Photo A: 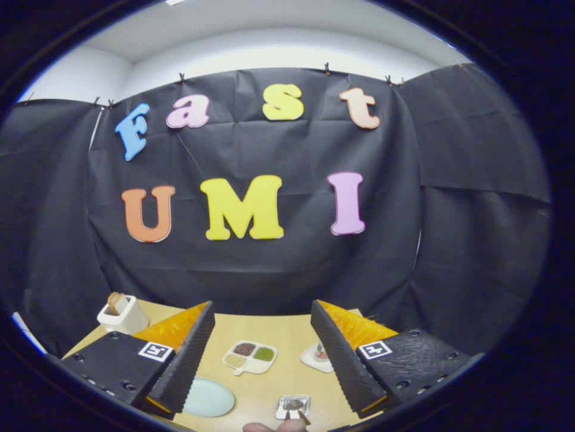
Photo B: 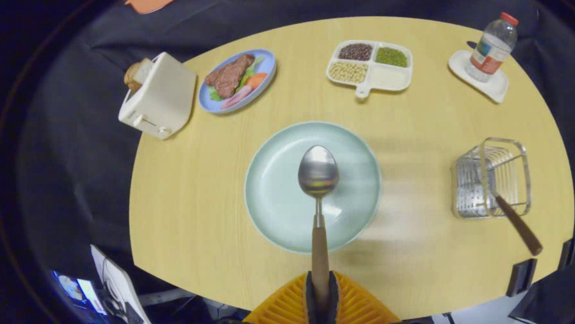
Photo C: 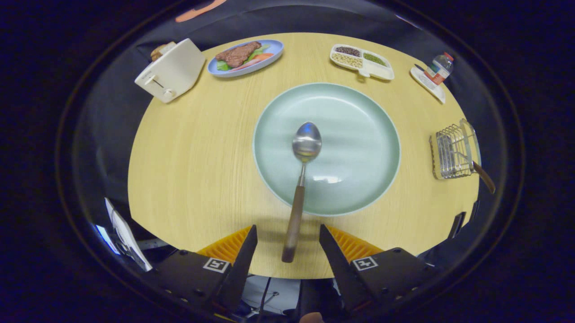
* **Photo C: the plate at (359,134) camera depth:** 19.6 cm
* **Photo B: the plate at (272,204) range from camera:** 31.6 cm
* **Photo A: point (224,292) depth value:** 83.2 cm
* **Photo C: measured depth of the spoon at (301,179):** 17.3 cm
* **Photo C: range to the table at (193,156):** 21.2 cm
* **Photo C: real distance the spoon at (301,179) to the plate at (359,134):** 11.7 cm
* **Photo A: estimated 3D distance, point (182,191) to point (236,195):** 26.4 cm
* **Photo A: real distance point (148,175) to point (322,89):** 104.3 cm
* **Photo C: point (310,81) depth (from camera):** 23.3 cm
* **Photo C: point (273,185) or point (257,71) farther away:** point (257,71)
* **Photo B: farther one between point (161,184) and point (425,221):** point (161,184)
